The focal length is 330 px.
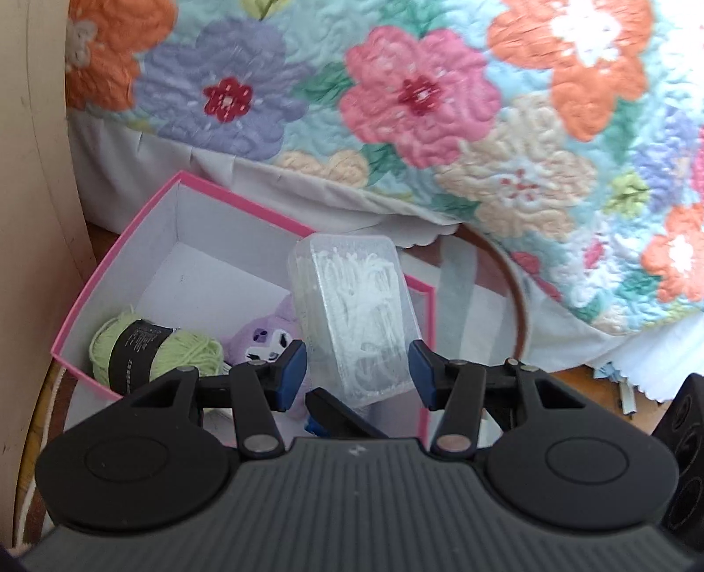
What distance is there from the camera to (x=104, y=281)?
19.9 centimetres

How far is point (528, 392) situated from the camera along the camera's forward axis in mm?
72

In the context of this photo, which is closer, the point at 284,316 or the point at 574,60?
the point at 574,60

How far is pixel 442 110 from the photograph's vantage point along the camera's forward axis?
0.944 feet

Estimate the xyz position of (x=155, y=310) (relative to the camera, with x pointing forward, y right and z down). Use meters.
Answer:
(0.293, -0.205, 0.042)

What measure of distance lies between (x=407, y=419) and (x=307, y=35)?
0.352 m

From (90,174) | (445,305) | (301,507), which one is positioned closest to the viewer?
(301,507)

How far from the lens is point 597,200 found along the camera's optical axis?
0.926 feet

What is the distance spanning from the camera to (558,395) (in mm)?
71

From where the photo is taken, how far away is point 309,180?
34.4cm

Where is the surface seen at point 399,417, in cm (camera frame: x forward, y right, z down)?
(28.2, 4.2, 13.7)

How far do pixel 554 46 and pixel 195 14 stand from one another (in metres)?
0.286

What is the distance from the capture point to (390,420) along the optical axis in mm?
292

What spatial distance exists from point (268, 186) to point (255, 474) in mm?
324

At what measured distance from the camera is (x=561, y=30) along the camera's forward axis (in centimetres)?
17.5

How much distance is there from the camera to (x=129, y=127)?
22.6cm

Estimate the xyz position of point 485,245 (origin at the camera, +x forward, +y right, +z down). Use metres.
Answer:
(0.409, 0.172, -0.033)

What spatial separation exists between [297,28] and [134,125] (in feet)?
0.548

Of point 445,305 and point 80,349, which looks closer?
point 80,349

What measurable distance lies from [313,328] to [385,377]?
1.75 inches

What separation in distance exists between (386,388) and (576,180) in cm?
26.9

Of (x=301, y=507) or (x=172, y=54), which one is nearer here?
(x=301, y=507)

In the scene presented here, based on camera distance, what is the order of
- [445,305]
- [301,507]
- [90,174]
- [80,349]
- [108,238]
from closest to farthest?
[301,507], [80,349], [90,174], [108,238], [445,305]
